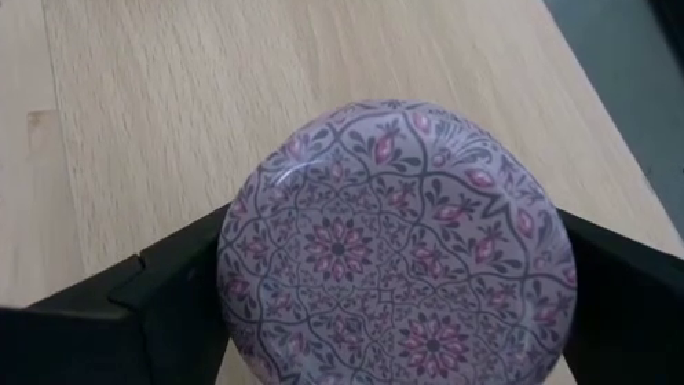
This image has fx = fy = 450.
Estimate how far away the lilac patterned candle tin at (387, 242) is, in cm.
7.6
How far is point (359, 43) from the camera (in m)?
0.155
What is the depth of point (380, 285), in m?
0.074
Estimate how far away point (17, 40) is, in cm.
27.4
